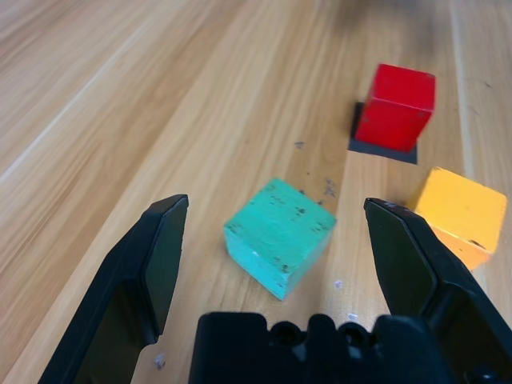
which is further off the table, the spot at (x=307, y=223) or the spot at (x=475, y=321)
the spot at (x=475, y=321)
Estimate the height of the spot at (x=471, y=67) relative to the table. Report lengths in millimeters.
roughly 0mm
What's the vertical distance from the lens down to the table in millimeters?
roughly 176mm
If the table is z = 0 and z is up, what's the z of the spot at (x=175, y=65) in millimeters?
roughly 0mm
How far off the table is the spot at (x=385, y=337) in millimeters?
roughly 111mm
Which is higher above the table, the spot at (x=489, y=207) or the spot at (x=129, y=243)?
the spot at (x=129, y=243)
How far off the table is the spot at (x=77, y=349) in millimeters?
roughly 110mm
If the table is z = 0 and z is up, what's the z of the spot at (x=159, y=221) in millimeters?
roughly 95mm
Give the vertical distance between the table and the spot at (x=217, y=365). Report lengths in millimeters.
roughly 114mm
